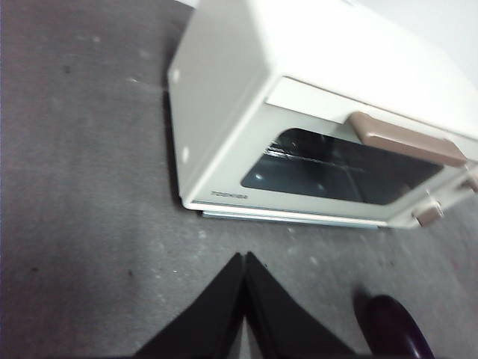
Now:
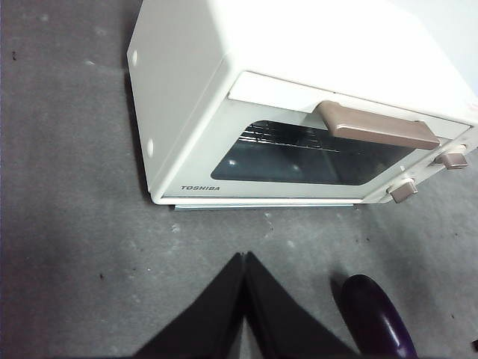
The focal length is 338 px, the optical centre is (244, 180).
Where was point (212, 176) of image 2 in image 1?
[241, 184]
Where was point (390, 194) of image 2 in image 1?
[415, 217]
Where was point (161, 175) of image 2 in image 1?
[194, 179]
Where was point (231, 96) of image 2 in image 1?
[268, 101]
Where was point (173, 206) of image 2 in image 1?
[201, 213]
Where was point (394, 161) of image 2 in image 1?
[419, 183]
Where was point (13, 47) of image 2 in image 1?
[66, 62]
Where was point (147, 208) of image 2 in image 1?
[176, 213]
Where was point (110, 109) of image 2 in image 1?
[147, 121]
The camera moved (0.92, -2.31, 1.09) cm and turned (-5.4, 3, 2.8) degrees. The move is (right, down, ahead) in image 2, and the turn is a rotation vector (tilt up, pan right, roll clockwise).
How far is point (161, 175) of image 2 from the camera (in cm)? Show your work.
Same point in image 1: (194, 179)
Lens distortion: small
With the camera's turn undone = (194, 179) rotated by (5.4, -3, -2.8) degrees = (175, 150)
Parallax in y = 150 - 175 = -25 px
Pixels from centre = 150 - 180 = -30 px
Depth = (focal length · move down - pixels from centre · move ahead) / parallax = (338 · (-2.31) - (-30) · 1.09) / (-25) = (-780.78 - (-32.7)) / (-25) = -748.08 / (-25) = 29.9 cm
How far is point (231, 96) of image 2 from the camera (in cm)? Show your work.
Same point in image 1: (268, 101)
Lens distortion: small
With the camera's turn undone = (268, 101) rotated by (5.4, -3, -2.8) degrees = (246, 66)
Parallax in y = 66 - 96 = -30 px
Pixels from centre = 66 - 180 = -114 px
Depth = (focal length · move down - pixels from centre · move ahead) / parallax = (338 · (-2.31) - (-114) · 1.09) / (-30) = (-780.78 - (-124.26)) / (-30) = -656.52 / (-30) = 21.9 cm
